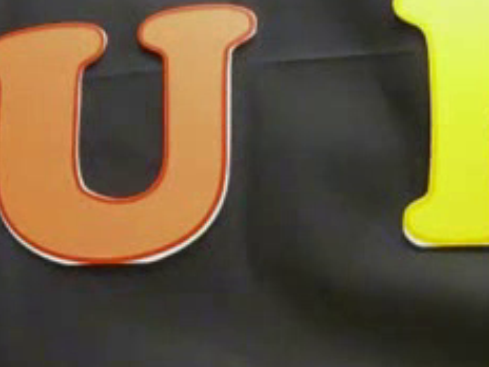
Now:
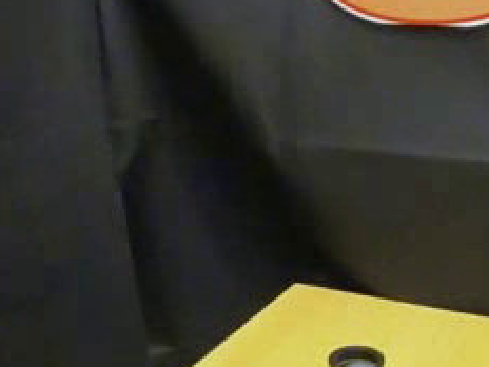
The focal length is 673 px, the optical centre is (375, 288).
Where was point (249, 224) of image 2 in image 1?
out of view
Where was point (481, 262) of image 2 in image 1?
out of view
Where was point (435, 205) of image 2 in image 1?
out of view
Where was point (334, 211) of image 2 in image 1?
out of view
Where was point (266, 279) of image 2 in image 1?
out of view
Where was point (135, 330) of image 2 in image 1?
out of view
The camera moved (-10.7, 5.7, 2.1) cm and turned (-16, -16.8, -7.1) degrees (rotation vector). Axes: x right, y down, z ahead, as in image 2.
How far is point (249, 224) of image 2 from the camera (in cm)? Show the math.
Same point in image 1: out of view, so can't triangulate
Estimated depth ≈ 74.1 cm
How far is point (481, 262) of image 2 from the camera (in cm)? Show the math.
Same point in image 1: out of view, so can't triangulate
Estimated depth ≈ 66.6 cm
